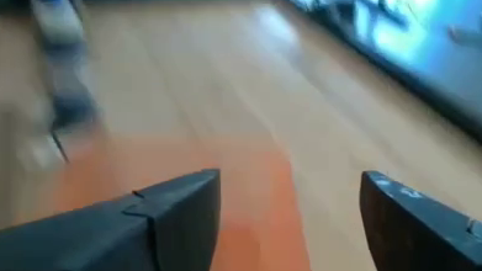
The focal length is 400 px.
Operator: In the direction the gripper is pointing, how far off is the blue-tipped bottle at (59, 26)?
Robot: 0.208 metres from the fingertips.
Operator: In the wrist image, what vertical offset does the blue-tipped bottle at (59, 26) have from the end effector's pointing axis?
Robot: Approximately 0.015 metres up.
Operator: Is the blue-tipped bottle at (59, 26) left or right of the gripper, and by how much?
Robot: Estimate: 0.162 metres to the left.
